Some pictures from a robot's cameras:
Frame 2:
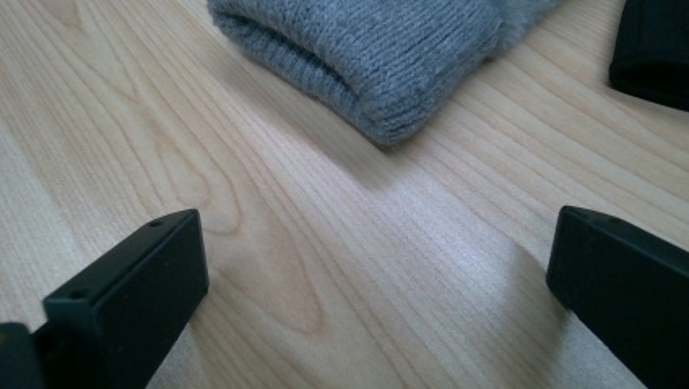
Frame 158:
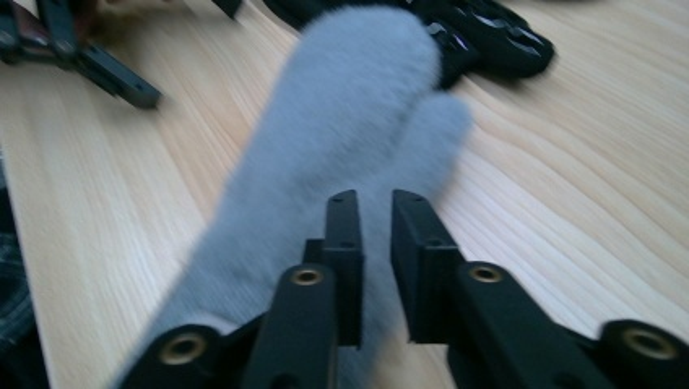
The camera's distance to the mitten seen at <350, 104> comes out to 176 millimetres.
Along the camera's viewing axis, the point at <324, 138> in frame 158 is 170 millimetres out.
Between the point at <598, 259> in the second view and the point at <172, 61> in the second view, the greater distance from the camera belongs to the point at <172, 61> in the second view.
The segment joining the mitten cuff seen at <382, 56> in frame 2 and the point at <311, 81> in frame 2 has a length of 30 millimetres.
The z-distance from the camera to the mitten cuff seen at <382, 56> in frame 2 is 96 millimetres.
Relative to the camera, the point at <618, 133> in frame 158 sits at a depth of 180 millimetres.
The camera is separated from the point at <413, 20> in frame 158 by 205 millimetres.
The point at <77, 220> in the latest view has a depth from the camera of 181 millimetres.
